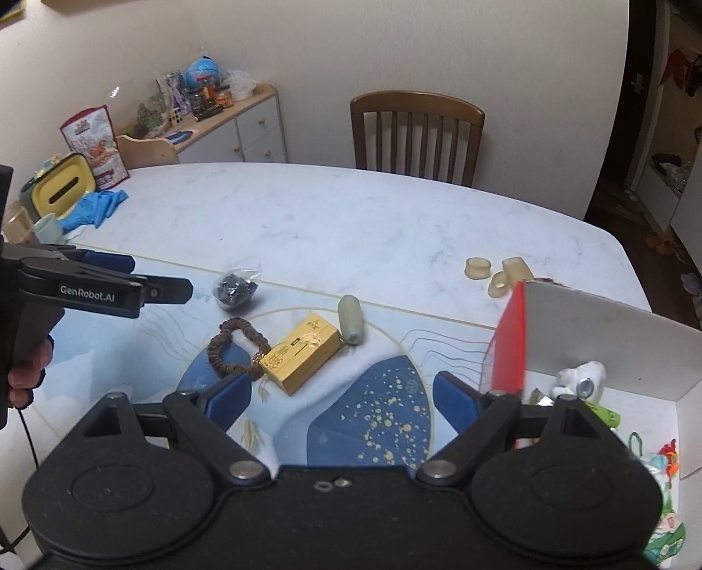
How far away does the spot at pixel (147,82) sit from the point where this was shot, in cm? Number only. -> 76.2
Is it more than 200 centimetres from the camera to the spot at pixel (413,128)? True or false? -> False
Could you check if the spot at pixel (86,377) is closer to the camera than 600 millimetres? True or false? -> True
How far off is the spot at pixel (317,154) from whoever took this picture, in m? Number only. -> 1.247
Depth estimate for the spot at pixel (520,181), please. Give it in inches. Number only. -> 41.8
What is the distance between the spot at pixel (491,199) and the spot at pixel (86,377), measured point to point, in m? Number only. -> 0.639
